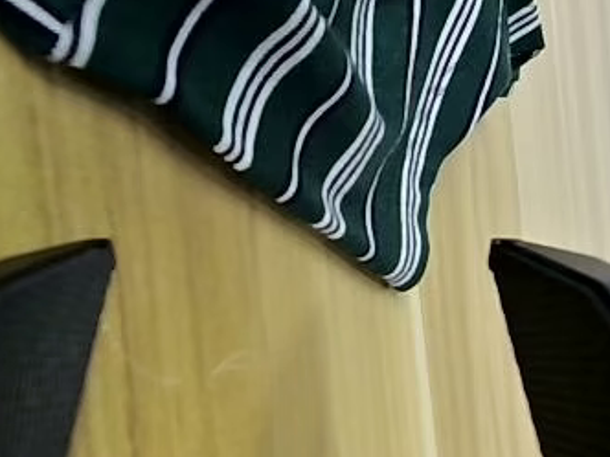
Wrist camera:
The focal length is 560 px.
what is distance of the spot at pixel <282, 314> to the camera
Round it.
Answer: That's 16 cm.
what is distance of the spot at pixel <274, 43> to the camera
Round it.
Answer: That's 13 cm.
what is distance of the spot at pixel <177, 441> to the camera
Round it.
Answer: That's 13 cm.
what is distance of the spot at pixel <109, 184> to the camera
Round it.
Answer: That's 12 cm.
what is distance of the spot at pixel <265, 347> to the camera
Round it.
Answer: That's 16 cm.
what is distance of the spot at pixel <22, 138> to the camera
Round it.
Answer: That's 10 cm.
